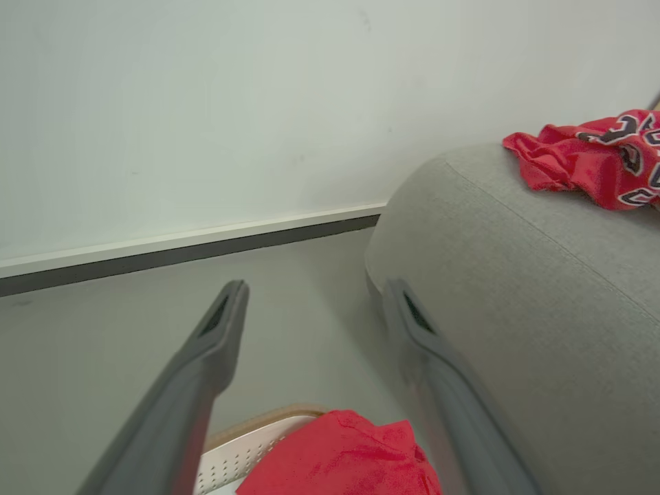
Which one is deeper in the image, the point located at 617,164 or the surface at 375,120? the surface at 375,120
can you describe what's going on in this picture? a gripper with two grey fingers is pointed at a grey floor next to a pale wall. there's a rounded grey upholstered piece of furniture on the right with a red cloth item with lettering lying on it. at the bottom, more red fabric sits in a light-coloured basket with small holes.
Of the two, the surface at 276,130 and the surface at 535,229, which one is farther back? the surface at 276,130
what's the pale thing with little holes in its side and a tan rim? a basket, maybe for laundry
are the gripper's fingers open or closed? they're open, with a clear gap between them.
